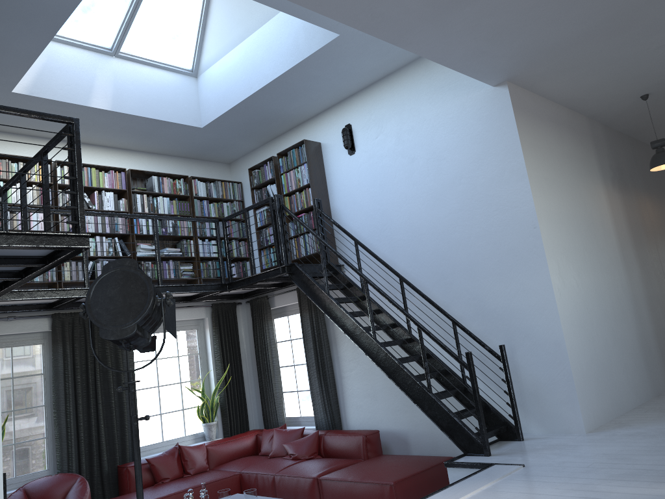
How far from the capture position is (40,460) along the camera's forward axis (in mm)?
6237

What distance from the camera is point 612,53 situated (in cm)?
536

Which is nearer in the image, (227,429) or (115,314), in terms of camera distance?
(115,314)

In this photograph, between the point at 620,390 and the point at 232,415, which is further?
the point at 232,415

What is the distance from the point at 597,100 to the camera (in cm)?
651

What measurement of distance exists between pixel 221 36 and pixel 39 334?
4.06m

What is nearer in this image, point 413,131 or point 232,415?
point 413,131

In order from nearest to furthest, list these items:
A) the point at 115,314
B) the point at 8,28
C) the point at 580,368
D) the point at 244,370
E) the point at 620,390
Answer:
the point at 115,314 < the point at 8,28 < the point at 580,368 < the point at 620,390 < the point at 244,370

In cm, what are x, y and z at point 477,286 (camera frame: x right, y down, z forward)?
(145, 60, 575)

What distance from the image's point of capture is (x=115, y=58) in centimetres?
675

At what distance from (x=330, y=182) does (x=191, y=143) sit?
6.76ft

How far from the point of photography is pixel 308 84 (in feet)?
21.7

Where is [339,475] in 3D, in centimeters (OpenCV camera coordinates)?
(7, 240, 556)

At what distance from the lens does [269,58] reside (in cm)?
645

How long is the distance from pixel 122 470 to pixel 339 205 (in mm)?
3902

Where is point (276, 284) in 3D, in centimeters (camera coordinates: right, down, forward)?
(-76, 79, 775)

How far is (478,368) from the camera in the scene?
5.38 metres

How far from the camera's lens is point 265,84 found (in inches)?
255

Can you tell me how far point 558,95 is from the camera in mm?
6186

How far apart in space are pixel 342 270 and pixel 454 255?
5.31 ft

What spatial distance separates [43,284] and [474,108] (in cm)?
502

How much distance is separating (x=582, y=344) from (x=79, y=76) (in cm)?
590

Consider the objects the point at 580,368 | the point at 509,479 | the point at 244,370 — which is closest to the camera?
the point at 509,479
